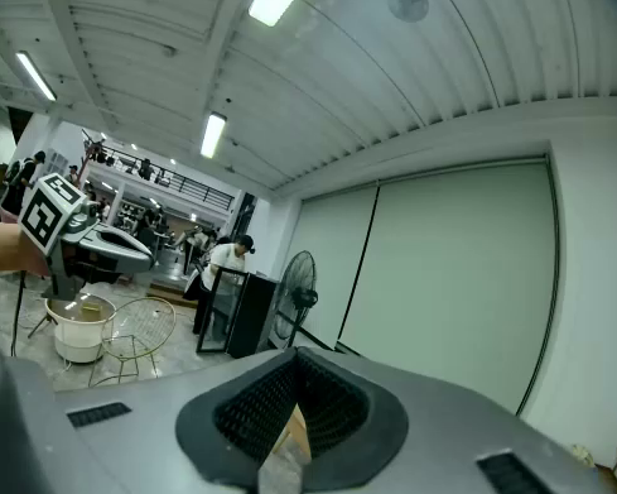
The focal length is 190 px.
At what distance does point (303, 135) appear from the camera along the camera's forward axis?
2.289 metres

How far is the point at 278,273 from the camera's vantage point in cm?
342.6

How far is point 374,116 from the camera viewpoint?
1688mm

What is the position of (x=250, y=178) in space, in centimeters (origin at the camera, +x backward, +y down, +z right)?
(-400.0, -151.2, -126.5)

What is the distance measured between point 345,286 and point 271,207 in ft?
9.179

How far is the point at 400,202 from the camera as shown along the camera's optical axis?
192.4 centimetres

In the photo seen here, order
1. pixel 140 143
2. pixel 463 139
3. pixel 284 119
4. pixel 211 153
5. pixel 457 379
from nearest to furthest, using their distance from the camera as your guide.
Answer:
pixel 457 379
pixel 463 139
pixel 284 119
pixel 211 153
pixel 140 143

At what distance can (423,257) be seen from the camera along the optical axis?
156.9 cm

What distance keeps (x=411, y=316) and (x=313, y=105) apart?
2.238 metres

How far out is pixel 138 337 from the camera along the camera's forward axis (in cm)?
153.6

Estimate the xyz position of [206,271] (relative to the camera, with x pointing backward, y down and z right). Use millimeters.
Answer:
(-2049, 272, -1192)

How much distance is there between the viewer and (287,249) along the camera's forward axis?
3.489 metres

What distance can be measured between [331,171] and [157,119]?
2923 mm

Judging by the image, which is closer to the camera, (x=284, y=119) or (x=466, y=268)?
(x=466, y=268)

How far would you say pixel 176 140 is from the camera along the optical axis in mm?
2830

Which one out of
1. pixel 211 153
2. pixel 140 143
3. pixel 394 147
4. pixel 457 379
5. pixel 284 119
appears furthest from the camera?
pixel 140 143

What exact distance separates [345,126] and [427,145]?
2.927ft

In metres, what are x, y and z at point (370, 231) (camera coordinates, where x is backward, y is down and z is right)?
(-2.145, -0.177, 0.709)

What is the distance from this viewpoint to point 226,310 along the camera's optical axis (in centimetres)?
207.6

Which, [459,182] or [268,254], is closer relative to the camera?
[459,182]

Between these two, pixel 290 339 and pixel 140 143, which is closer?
pixel 290 339

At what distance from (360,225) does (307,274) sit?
106.1cm

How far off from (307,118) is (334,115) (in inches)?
13.19
